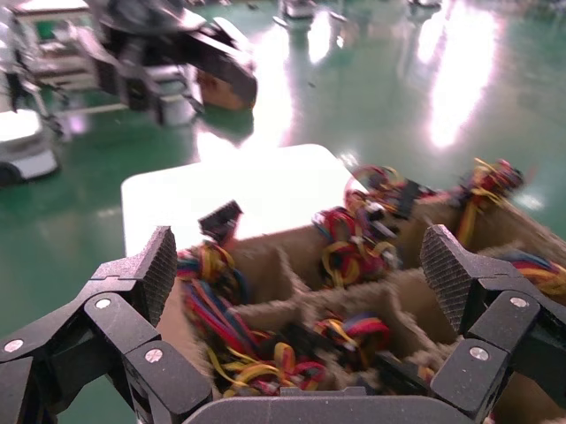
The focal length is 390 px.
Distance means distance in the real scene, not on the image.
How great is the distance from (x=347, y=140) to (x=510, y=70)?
2112mm

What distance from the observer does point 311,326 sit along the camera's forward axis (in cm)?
34.2

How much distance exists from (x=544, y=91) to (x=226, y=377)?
12.167ft

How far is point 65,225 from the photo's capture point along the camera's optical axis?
174.3 centimetres

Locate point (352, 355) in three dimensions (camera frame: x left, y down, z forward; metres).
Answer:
(-0.059, 0.123, 0.330)

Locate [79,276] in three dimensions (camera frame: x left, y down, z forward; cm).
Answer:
(81.9, 26.1, 151.3)

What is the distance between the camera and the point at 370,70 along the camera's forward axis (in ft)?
11.275

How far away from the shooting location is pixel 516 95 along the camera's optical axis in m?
3.067

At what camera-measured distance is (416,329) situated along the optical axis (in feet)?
1.166

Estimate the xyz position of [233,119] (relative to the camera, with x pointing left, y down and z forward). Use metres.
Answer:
(0.341, -0.635, 2.654)

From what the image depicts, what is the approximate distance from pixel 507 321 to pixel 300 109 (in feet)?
9.212

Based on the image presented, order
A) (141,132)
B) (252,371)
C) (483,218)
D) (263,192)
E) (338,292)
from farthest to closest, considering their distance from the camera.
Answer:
(141,132) > (263,192) > (483,218) > (338,292) > (252,371)

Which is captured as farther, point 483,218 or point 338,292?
point 483,218

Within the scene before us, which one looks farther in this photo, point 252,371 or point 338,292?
point 338,292

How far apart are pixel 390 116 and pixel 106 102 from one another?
80.70 inches

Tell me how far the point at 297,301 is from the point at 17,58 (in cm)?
212.0

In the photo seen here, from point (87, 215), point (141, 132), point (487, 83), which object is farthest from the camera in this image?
point (487, 83)

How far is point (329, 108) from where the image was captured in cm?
282.1

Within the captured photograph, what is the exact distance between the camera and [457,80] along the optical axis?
3285mm

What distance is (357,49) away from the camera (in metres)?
3.918

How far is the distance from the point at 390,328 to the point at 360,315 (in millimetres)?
52

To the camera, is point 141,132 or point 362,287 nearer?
point 362,287

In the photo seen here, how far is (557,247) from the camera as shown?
0.413 meters
